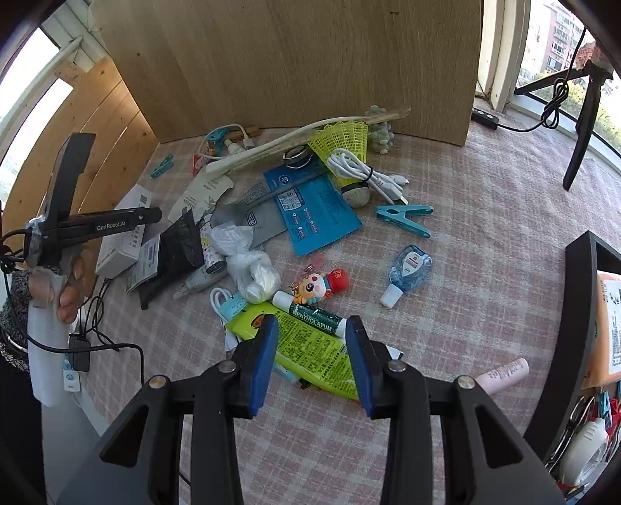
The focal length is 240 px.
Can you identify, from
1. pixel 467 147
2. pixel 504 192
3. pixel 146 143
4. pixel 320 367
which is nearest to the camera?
pixel 320 367

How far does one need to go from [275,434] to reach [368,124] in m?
0.306

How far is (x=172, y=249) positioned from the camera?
0.853 ft

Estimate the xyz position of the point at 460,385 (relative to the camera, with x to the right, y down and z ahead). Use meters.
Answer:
(0.051, 0.043, 0.061)

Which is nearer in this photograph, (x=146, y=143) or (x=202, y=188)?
(x=202, y=188)

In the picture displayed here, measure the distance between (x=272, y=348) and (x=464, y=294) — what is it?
169 mm

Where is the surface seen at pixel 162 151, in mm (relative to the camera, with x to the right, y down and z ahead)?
(-304, -219, 382)

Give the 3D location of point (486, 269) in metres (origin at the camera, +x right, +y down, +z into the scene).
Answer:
(0.160, 0.010, 0.176)

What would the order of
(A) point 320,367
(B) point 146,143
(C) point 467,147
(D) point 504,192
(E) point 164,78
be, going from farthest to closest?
1. (B) point 146,143
2. (E) point 164,78
3. (C) point 467,147
4. (D) point 504,192
5. (A) point 320,367

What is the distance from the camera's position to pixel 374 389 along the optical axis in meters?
0.068

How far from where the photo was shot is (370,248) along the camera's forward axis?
213mm

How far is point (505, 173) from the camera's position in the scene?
0.637ft

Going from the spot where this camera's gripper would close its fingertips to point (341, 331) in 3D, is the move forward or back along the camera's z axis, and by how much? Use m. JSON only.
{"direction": "forward", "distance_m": 0.053}

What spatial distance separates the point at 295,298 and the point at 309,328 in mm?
28

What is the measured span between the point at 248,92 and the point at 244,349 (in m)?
0.312

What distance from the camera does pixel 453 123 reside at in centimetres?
19.9

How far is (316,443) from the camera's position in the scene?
6.56 inches

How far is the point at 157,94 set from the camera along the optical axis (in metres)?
0.277

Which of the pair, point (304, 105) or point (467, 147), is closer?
point (467, 147)

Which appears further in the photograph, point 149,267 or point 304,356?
point 149,267

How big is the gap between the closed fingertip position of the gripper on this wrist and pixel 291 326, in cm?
6.9

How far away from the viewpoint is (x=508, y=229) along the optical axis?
17.9cm

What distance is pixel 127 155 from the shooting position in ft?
1.126

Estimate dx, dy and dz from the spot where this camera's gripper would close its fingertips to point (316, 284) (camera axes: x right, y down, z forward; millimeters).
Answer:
(3, -15, 63)

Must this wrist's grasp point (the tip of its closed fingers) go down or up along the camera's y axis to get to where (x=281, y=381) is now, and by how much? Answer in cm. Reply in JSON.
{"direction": "down", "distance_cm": 7.4}

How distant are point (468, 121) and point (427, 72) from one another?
0.071 m

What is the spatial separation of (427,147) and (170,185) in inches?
14.82
